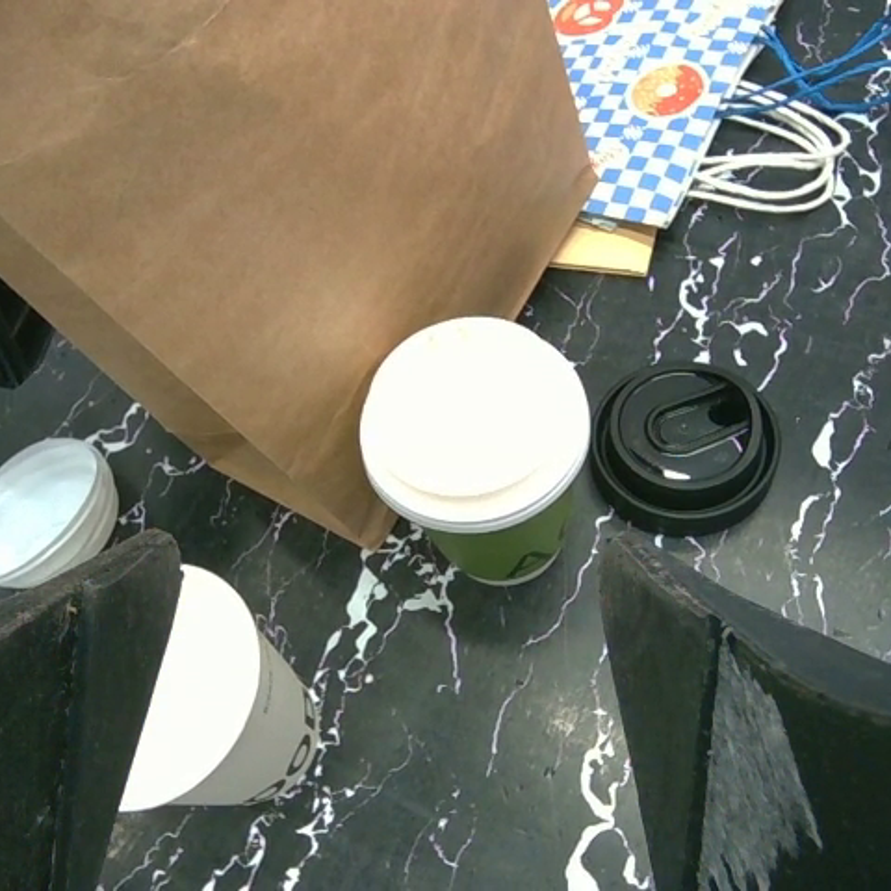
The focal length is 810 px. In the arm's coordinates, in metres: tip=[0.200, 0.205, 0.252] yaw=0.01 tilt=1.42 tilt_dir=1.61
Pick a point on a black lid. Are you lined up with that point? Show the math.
Black lid: at (685, 448)
Going straight down, the gripper lands at: (531, 770)
Gap right in the image ≈ 0.086 m
Gap up in the image ≈ 0.133 m
Image right, in the arm's axes = (cos(yaw), sin(yaw)) = (cos(0.01), sin(0.01)) = (1.000, 0.010)
Image up, in the arm's axes = (-sin(yaw), cos(yaw)) = (-0.010, 1.000)
Move = gap right × image right + gap up × image up = 0.086 × (1.000, 0.010) + 0.133 × (-0.010, 1.000) = (0.085, 0.134) m
New position = tip + move = (0.200, 0.205) + (0.085, 0.134) = (0.285, 0.339) m
Length of the move = √(0.085² + 0.134²) = 0.159 m
Lined up (within 0.02 m)? 0.159 ≥ 0.02, so no
